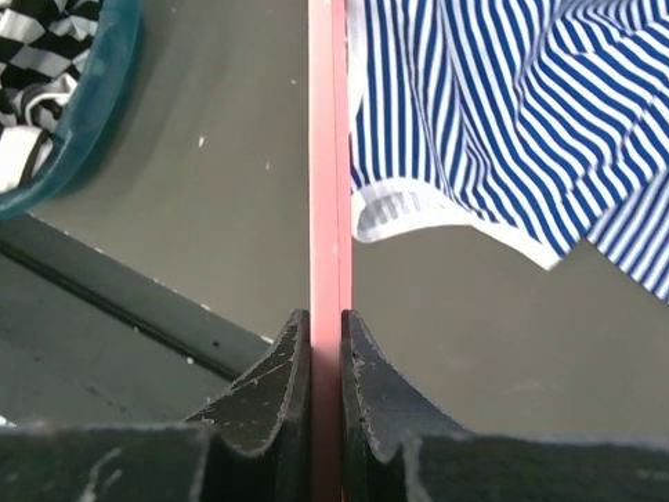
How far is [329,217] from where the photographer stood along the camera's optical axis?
126mm

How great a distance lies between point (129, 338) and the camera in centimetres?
43.8

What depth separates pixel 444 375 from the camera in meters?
0.40

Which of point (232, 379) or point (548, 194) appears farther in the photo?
point (232, 379)

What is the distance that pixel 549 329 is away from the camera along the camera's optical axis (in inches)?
15.27

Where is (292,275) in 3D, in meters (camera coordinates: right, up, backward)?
(-0.033, -0.019, -0.424)

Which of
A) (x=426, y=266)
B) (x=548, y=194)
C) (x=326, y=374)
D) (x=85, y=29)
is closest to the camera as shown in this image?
(x=326, y=374)

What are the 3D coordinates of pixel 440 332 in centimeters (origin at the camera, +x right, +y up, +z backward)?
(7.8, -6.0, -40.0)

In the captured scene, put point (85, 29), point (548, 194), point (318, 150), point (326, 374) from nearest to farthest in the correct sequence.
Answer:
1. point (326, 374)
2. point (318, 150)
3. point (548, 194)
4. point (85, 29)

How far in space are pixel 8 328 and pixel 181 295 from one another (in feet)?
0.50

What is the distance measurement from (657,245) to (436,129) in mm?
178

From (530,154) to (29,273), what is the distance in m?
0.41

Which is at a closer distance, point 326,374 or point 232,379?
point 326,374

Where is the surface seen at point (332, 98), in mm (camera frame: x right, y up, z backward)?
(0, 38, -136)

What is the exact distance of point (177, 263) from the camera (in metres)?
0.44

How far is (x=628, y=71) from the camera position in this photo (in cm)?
36.3

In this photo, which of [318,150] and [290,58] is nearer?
[318,150]

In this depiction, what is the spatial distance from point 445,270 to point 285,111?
0.593 feet

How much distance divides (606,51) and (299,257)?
265 millimetres

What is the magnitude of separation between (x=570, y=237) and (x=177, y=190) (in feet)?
1.00

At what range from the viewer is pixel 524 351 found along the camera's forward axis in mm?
389

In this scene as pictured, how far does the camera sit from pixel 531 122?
0.38m

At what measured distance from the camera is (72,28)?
1.429ft
